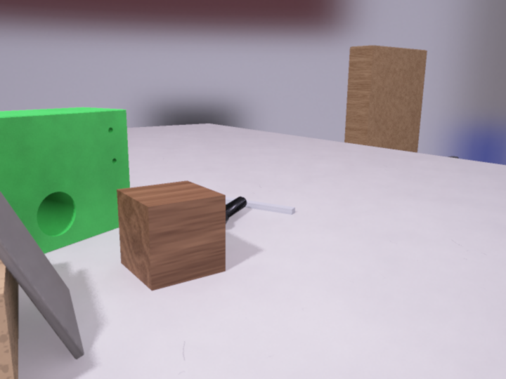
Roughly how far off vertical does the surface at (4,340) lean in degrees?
0
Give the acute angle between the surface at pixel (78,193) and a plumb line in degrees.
0
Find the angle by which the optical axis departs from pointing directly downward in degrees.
77
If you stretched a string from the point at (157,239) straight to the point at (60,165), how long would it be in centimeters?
11.5
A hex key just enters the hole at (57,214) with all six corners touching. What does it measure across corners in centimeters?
3.3
